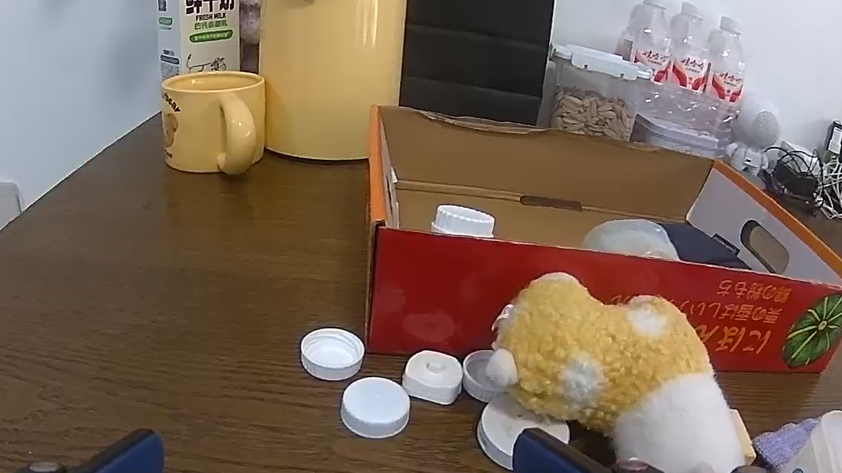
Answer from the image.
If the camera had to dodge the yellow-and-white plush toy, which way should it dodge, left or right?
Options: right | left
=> left
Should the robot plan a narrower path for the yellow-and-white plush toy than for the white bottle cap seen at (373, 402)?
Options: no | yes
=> no
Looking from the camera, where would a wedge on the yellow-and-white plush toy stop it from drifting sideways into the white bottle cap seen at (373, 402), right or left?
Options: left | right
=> left
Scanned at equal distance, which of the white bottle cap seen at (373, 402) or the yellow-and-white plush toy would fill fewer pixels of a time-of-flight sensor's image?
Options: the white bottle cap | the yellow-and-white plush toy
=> the white bottle cap
